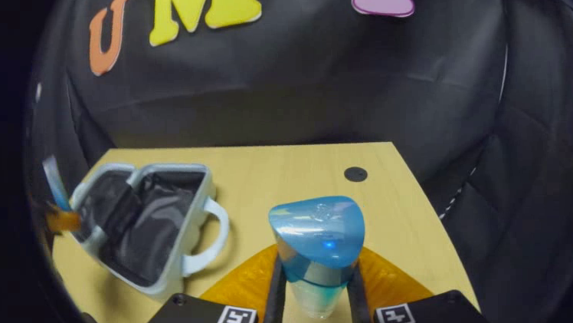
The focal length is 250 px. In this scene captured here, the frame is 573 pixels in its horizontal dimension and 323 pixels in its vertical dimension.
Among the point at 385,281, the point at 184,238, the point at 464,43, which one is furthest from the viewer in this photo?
the point at 464,43

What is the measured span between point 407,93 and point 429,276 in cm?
52.3

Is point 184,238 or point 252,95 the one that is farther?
point 252,95

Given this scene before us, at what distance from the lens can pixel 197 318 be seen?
6.3cm

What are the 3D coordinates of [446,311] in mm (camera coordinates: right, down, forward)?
(51, 56, 55)

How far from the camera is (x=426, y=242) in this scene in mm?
382

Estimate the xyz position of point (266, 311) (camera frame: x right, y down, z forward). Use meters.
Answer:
(-0.008, 0.061, 0.075)

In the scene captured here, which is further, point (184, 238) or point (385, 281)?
point (184, 238)

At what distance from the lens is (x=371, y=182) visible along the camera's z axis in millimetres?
544

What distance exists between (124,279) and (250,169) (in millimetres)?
413

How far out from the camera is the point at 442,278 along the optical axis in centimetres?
31.0

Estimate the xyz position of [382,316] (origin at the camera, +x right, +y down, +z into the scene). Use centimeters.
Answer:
(2.9, 5.6, 6.1)

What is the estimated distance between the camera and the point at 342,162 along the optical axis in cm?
61.5

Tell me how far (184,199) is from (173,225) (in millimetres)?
77

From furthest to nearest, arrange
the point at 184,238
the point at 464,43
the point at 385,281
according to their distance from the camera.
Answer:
the point at 464,43
the point at 184,238
the point at 385,281

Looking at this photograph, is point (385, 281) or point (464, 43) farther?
point (464, 43)

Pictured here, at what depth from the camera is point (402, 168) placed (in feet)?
1.908

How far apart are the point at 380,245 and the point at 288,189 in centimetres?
23.8

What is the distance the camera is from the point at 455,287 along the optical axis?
28.9cm

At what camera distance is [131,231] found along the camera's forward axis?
1.364 ft

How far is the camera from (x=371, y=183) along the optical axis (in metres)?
0.539

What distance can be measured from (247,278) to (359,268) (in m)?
0.053

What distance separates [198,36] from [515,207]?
1.117m
